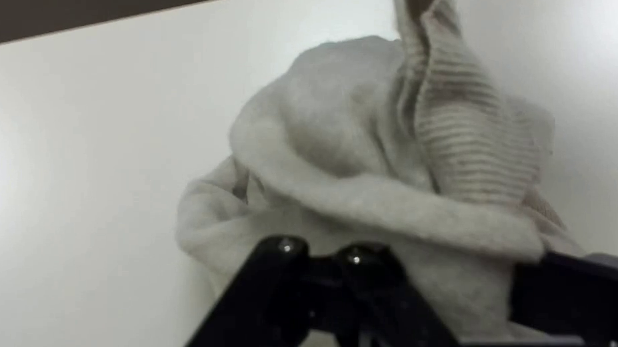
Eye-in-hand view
The point at (219, 107) or the sweater at (353, 195), which one's closer? the sweater at (353, 195)
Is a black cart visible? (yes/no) no
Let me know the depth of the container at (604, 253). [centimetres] not visible
